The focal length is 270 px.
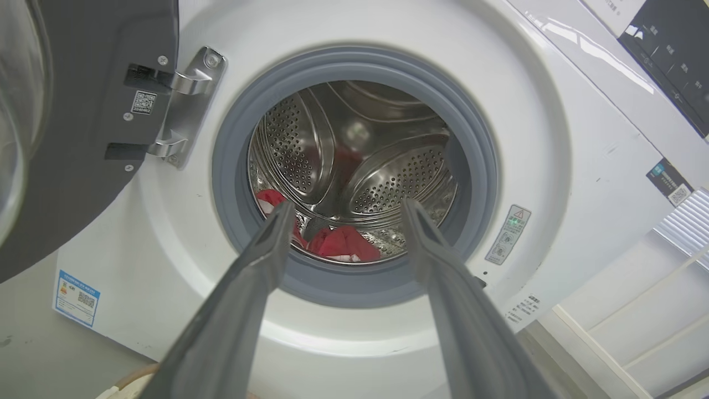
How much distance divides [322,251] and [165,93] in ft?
1.29

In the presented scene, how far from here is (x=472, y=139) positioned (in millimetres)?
288

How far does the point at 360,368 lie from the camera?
1.410ft

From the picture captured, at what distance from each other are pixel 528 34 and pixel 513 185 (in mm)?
156

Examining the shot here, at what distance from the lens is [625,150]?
10.58 inches

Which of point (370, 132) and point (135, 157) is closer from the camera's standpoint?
point (135, 157)

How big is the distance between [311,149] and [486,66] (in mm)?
515

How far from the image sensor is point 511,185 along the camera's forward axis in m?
0.31

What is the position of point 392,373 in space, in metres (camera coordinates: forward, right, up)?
(0.431, 0.064, -0.291)

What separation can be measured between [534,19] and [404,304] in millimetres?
367

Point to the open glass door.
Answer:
(66, 138)

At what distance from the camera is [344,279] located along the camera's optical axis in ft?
1.41

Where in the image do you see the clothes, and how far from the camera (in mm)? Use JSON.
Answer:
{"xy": [343, 244], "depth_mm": 579}

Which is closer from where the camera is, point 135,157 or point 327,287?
point 135,157

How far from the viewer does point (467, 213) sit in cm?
33.4

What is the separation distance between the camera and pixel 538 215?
321 millimetres

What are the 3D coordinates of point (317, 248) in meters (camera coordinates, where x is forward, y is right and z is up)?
(0.569, -0.074, -0.118)

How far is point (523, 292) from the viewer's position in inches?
13.69

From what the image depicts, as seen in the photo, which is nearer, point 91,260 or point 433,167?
point 91,260

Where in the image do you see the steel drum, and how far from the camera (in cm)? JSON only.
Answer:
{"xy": [354, 166], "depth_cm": 72.1}
